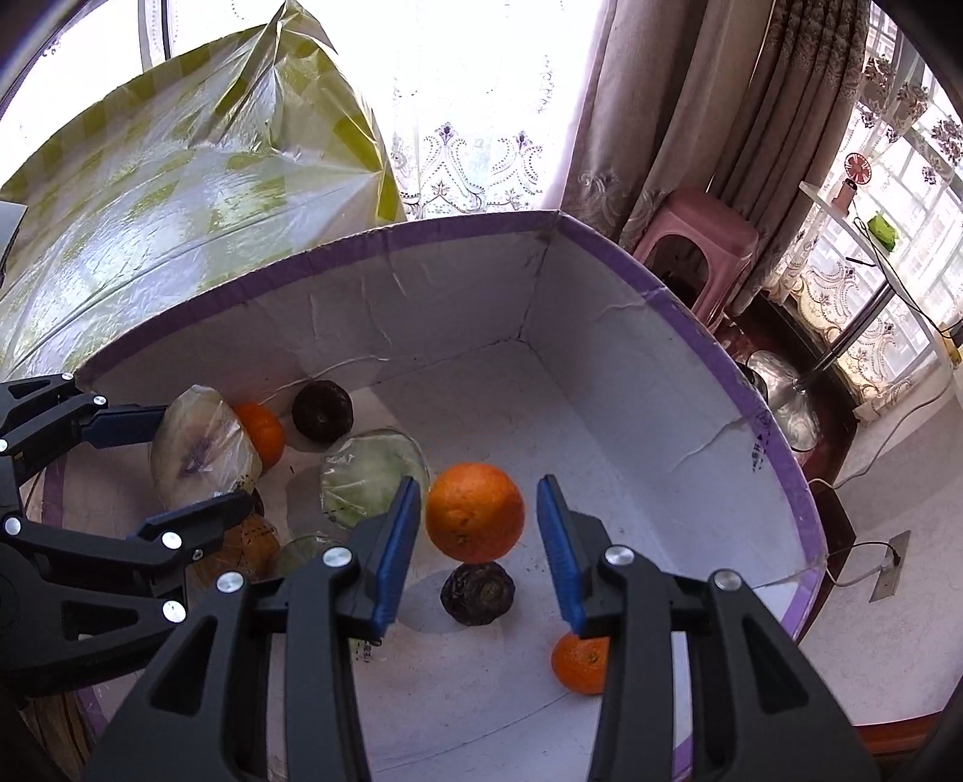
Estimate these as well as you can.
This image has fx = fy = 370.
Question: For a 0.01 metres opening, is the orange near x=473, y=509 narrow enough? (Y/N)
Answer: N.

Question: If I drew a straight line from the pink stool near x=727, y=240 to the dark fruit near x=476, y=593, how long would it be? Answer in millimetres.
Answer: Approx. 1001 millimetres.

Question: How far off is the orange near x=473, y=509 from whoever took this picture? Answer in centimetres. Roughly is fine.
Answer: Approx. 10 centimetres.

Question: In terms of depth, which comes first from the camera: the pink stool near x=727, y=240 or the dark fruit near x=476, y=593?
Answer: The dark fruit.

